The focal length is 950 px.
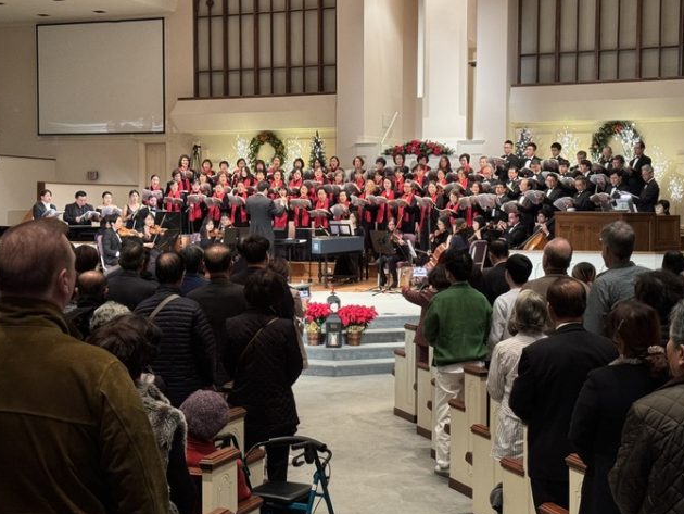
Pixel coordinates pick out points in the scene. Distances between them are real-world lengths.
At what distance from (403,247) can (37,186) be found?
8.61 meters

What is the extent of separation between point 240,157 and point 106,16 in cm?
397

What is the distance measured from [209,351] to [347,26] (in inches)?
590

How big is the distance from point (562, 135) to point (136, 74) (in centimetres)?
884

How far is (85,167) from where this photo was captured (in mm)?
20458

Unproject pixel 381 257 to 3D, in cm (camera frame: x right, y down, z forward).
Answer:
(54, 0, 1298)

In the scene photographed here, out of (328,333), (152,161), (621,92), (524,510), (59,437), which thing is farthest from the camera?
(152,161)

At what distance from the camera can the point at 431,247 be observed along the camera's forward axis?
1337 cm

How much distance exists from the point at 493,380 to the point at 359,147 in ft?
46.0

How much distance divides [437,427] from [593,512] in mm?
3283

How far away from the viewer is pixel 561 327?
357cm

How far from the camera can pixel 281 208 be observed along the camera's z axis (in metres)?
13.4

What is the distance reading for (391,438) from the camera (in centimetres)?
695

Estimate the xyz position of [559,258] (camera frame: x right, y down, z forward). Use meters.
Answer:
(1.09, 0.01, 4.75)

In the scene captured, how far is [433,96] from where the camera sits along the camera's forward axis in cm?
1937

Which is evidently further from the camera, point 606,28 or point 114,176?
point 114,176

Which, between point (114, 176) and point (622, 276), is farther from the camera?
point (114, 176)

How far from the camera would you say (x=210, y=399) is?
3145mm

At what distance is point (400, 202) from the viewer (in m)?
13.7

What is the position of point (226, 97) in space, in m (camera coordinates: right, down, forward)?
(-2.39, -3.30, 19.67)

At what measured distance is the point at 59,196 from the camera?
18056mm

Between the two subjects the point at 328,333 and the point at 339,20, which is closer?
the point at 328,333

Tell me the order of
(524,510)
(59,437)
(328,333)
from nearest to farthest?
(59,437) → (524,510) → (328,333)
